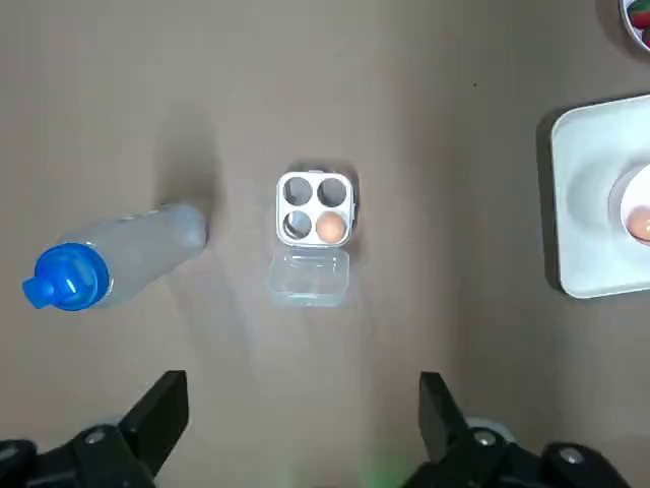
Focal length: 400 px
Q1. From where this photo was taken, how far away is pixel (568,40)?
A1. About 507 mm.

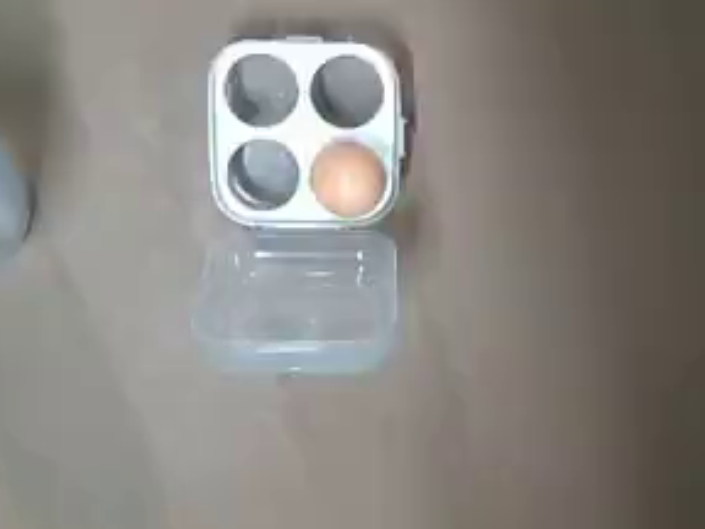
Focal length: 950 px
Q2. From where this photo was taken, how far away is pixel (559,515)?
A2. About 612 mm.

